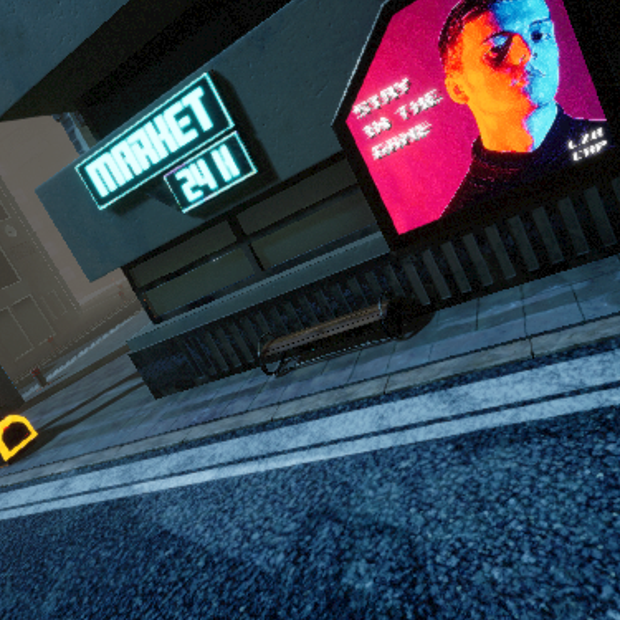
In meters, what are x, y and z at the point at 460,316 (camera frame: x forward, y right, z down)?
(5.58, 1.48, 0.06)

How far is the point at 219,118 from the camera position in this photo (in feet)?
18.6

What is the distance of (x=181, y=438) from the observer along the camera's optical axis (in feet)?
19.8

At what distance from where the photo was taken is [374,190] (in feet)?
18.3

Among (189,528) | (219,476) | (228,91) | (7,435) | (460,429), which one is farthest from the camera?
(7,435)

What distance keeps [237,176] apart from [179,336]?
98.0 inches

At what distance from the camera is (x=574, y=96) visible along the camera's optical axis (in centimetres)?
488

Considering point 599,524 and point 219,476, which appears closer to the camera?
point 599,524

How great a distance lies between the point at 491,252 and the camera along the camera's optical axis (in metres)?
5.57

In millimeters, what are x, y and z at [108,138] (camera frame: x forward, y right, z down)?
(6285, -2529, -2150)

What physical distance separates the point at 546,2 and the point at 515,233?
198cm

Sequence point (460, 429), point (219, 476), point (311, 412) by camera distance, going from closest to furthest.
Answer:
point (460, 429)
point (219, 476)
point (311, 412)

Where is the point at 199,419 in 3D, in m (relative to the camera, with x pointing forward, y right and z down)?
(6.27, -1.36, 1.30)

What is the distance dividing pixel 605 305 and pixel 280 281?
10.9 feet

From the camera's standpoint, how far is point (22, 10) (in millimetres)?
5905

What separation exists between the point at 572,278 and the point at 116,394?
7378 millimetres

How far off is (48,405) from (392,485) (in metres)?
9.83

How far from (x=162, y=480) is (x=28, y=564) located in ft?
4.94

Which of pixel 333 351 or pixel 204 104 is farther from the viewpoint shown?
pixel 333 351

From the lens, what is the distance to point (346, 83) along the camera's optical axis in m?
5.31

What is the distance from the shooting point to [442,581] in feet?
9.28

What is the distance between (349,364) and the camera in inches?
226

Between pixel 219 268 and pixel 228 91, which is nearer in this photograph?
pixel 228 91
